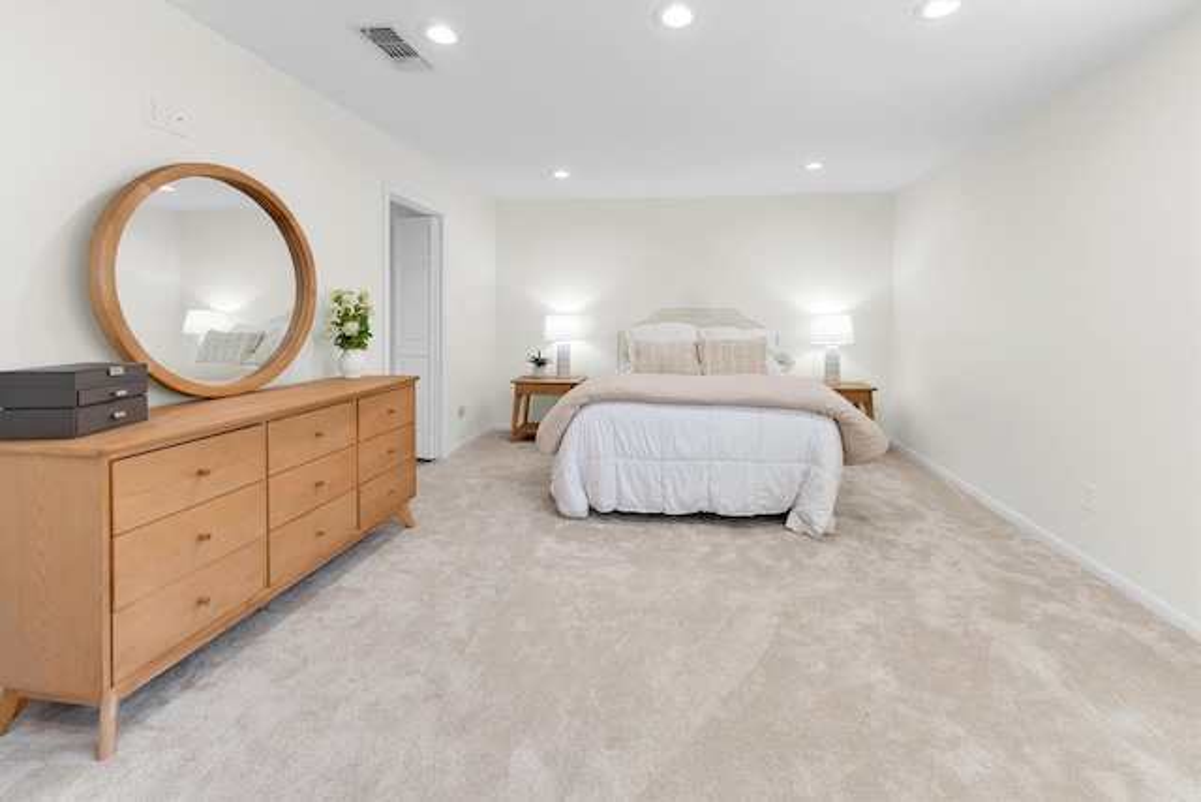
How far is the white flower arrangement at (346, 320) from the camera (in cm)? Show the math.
Opposite edges: (348, 289), (348, 350)
Physical size: about 32.0 cm
Size in the image = 350 - 289 = 61 px
Focal length: about 620 px
Distance = focal length * physical size / size in the image = 620 * 32.0 / 61 = 325.2 cm
